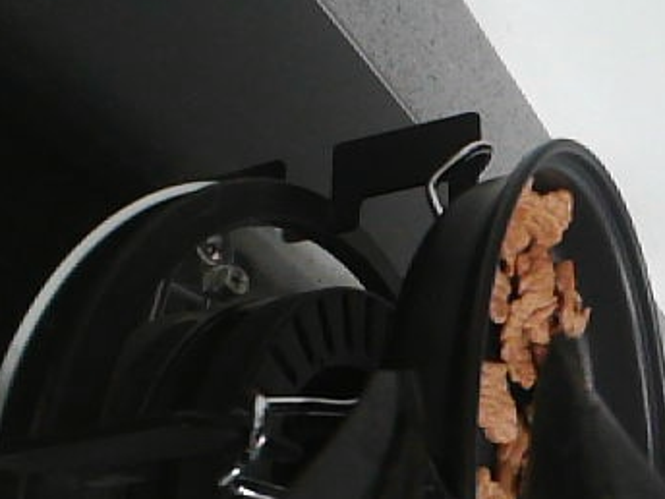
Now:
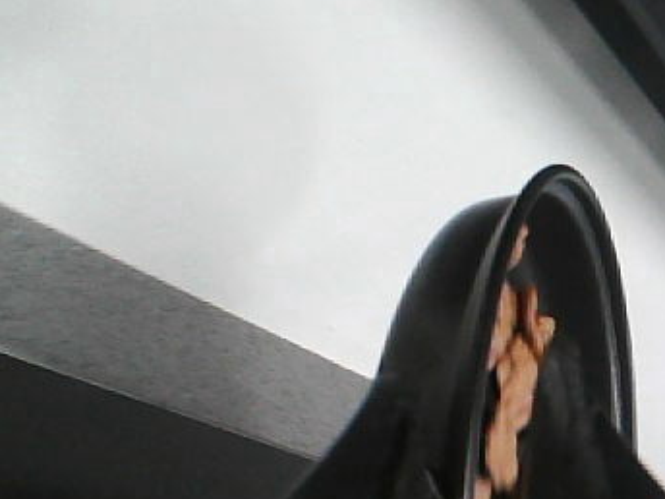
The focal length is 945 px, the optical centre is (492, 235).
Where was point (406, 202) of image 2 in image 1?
out of view
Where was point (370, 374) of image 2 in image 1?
out of view
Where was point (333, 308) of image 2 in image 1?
out of view
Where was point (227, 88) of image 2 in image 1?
out of view
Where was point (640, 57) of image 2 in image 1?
out of view
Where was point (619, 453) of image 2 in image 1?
on the gripper
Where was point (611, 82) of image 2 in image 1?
out of view
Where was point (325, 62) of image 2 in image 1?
out of view
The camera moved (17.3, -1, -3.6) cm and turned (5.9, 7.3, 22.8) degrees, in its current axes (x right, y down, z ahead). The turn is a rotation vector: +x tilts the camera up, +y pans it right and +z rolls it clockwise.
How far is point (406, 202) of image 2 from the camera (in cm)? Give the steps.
Same point in image 1: out of view, so can't triangulate
Depth by eye ≈ 61.3 cm
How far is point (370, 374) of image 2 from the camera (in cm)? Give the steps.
Same point in image 1: out of view, so can't triangulate
Depth by eye ≈ 76.3 cm
